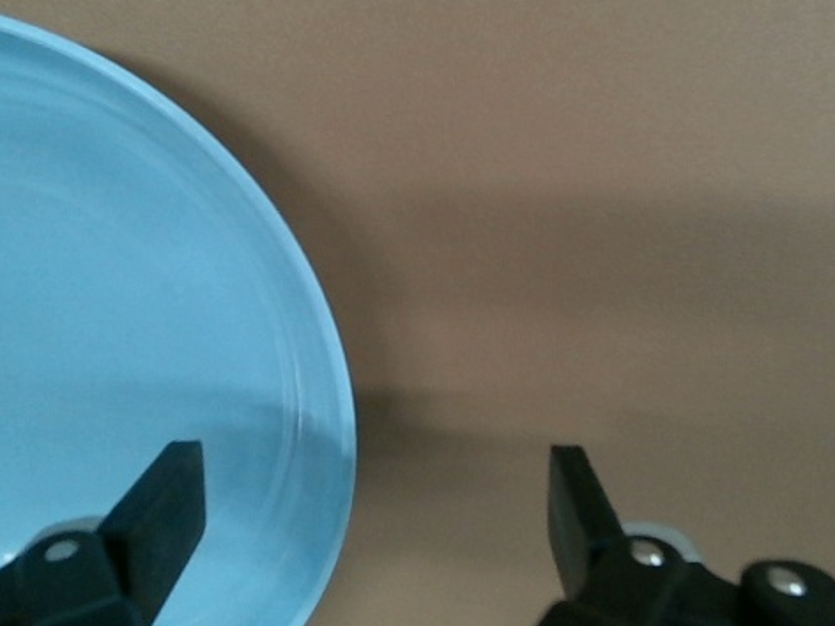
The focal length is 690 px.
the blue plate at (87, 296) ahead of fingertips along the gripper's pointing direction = 2.0 cm
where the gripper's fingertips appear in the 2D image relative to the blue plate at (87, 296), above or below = below
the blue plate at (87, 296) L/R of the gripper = left
